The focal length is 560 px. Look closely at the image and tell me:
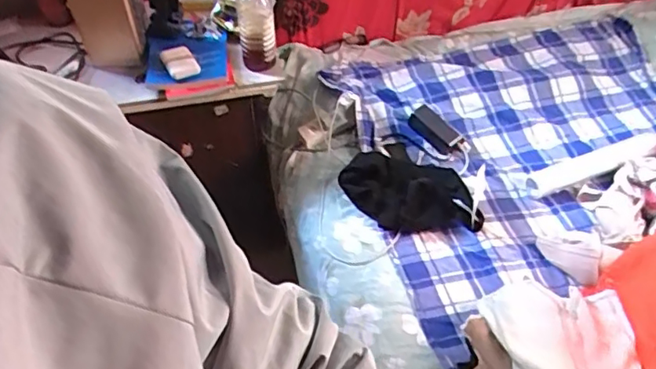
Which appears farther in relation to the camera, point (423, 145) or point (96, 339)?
point (423, 145)

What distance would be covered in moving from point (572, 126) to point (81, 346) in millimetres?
1442

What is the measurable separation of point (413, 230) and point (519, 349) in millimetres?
375

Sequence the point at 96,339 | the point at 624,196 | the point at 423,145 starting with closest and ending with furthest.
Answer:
the point at 96,339, the point at 624,196, the point at 423,145

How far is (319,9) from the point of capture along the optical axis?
153.0 centimetres

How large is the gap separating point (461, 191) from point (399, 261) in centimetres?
21.6

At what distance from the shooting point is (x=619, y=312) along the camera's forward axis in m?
1.026

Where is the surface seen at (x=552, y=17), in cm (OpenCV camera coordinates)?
(70.9, -52.6, 176.7)

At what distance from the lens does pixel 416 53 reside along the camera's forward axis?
63.72 inches

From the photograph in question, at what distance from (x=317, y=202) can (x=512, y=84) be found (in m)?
0.614

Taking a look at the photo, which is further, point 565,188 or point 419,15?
point 419,15

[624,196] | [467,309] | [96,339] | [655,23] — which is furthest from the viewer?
[655,23]

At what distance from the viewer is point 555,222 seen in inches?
48.61

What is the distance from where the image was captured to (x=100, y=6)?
1.225 meters

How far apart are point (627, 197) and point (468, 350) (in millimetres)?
509

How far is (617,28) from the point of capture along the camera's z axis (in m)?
1.555

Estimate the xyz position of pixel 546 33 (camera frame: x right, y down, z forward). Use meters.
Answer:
(0.647, -0.447, 1.657)

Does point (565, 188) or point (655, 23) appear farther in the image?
point (655, 23)

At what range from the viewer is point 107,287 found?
21.9 cm

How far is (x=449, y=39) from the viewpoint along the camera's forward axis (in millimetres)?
1624

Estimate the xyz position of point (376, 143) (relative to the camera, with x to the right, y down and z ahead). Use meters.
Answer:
(0.119, -0.102, 1.382)

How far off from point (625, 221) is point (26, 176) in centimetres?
122.6

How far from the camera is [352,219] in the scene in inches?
49.42
